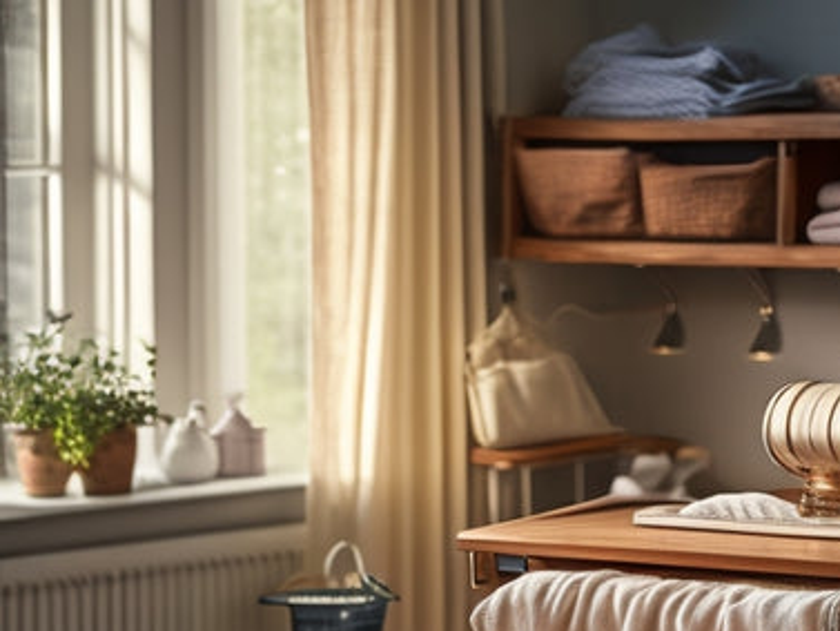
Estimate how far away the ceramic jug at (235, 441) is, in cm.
486.7
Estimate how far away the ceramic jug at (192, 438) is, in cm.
475.4
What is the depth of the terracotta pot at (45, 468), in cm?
450.0
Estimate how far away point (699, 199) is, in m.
4.65
